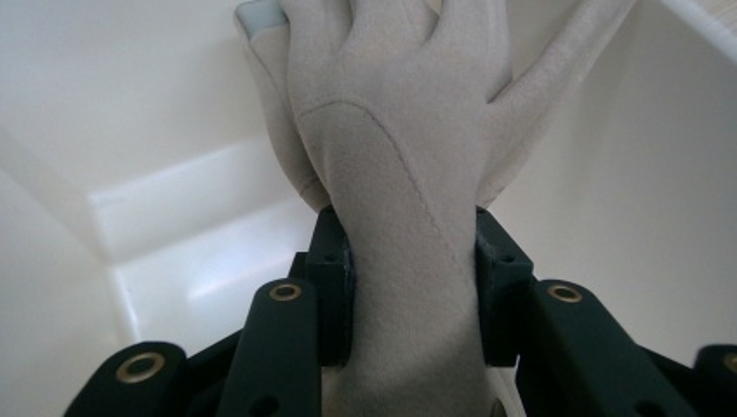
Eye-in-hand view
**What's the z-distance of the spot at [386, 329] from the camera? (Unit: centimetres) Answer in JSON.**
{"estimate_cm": 7.9}

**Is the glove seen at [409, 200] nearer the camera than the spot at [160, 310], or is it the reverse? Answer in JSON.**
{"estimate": "glove seen at [409, 200]"}

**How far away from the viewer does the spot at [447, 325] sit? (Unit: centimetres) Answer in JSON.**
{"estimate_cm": 7.8}

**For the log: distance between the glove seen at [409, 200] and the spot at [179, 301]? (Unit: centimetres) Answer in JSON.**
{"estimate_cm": 18.7}

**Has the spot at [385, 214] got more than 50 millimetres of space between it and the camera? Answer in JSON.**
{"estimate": true}

